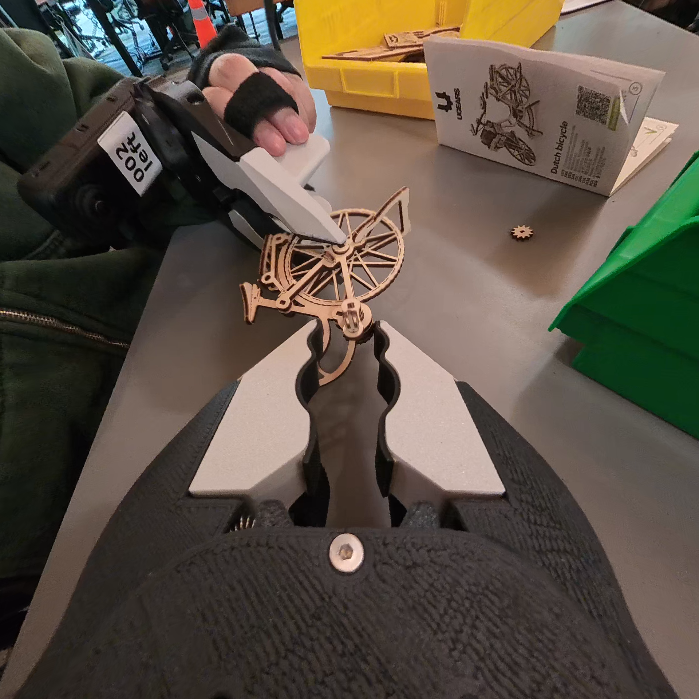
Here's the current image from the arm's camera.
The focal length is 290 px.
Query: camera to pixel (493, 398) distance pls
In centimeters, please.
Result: 16.5
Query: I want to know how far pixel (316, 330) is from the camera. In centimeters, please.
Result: 12.4
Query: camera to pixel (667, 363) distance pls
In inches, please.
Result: 4.6
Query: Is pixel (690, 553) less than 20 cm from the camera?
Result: yes
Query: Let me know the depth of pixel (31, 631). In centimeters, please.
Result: 15.0
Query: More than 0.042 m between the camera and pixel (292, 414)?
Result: yes
